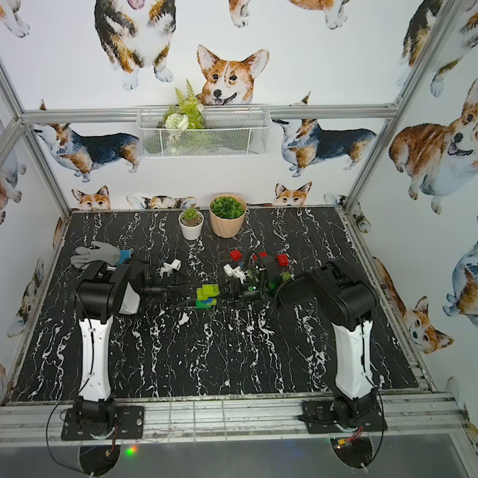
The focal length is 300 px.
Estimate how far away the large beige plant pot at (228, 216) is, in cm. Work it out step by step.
Edges: (228, 193), (228, 239)
Real span ≈ 17.3 cm
Apparent span = 239 - 193 = 46 px
Depth = focal length * real span / apparent span = 300 * 17.3 / 46 = 112.8 cm
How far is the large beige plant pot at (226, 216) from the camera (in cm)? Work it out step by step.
Edges: (208, 216), (245, 216)
Real span ≈ 13.1 cm
Apparent span = 245 - 208 = 37 px
Depth = focal length * real span / apparent span = 300 * 13.1 / 37 = 106.2 cm
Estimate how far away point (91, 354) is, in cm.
62.5
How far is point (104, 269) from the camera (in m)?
0.696
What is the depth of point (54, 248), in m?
1.181
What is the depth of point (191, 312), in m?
0.952
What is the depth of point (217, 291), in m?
0.889
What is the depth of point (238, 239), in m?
1.148
